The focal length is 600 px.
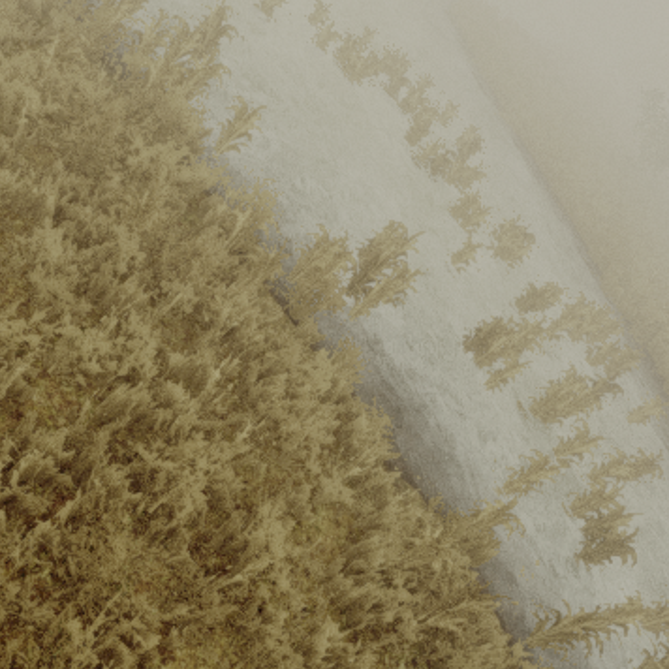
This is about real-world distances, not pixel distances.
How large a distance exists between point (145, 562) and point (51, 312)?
5.67 feet

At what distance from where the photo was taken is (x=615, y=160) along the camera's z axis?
2518 cm

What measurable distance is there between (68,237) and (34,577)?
7.80 feet

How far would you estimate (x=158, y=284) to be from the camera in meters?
5.00

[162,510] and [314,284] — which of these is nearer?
[162,510]

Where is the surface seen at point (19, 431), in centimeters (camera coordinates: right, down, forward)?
(-183, 54, 357)

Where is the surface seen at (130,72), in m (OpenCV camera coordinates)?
(-2.31, -2.98, 6.46)

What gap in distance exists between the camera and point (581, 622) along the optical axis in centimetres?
557

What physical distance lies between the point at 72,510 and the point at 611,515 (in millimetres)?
6178

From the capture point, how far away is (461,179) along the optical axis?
12.6 meters

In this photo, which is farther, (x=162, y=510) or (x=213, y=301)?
(x=213, y=301)

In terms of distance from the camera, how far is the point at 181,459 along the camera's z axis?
3871mm

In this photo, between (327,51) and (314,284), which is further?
(327,51)

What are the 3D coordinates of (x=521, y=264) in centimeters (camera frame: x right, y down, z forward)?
(374, -147, 1202)

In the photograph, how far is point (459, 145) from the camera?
13047 millimetres

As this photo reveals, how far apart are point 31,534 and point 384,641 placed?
238 cm

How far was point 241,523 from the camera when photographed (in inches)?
160

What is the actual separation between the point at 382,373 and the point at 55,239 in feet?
12.0

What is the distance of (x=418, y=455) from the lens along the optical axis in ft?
20.8

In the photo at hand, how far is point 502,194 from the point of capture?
13.8 meters

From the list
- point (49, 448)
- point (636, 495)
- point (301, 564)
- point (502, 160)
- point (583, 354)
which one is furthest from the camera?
point (502, 160)

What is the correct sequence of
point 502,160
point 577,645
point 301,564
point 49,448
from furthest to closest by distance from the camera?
point 502,160, point 577,645, point 301,564, point 49,448

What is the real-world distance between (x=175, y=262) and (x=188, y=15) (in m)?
5.69
